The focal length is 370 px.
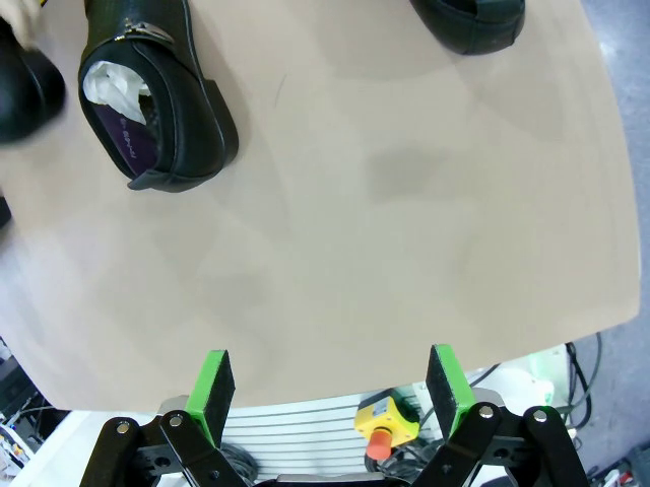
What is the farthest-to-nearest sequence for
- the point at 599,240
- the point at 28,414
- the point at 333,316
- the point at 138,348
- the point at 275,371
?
the point at 28,414, the point at 138,348, the point at 275,371, the point at 333,316, the point at 599,240

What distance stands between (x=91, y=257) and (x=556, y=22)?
1.801 feet

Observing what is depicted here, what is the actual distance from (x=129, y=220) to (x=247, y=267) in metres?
0.150

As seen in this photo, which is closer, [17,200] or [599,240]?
[599,240]

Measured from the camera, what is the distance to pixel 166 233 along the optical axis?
1.183ft

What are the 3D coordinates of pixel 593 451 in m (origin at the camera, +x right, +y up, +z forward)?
(1.432, -1.082, 1.374)

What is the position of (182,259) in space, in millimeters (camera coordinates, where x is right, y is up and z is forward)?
(-152, -10, 370)

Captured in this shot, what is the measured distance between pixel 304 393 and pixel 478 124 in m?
0.340

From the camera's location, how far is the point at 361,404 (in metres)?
0.591

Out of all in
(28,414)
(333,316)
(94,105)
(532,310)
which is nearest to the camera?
(94,105)

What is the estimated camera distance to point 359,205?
0.299 m

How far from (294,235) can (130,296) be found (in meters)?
0.250

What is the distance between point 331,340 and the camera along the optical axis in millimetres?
366

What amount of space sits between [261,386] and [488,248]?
30.4 cm

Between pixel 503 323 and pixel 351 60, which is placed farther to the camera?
pixel 503 323

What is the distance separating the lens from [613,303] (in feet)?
0.895

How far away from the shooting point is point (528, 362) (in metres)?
0.456

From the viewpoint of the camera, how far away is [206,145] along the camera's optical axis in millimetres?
248

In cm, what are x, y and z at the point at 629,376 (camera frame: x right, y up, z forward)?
(134.1, -56.2, 115.8)

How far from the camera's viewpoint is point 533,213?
0.263 meters

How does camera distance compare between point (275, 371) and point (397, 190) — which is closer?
point (397, 190)

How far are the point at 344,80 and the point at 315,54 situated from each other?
3.1 centimetres

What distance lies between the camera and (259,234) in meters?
0.334
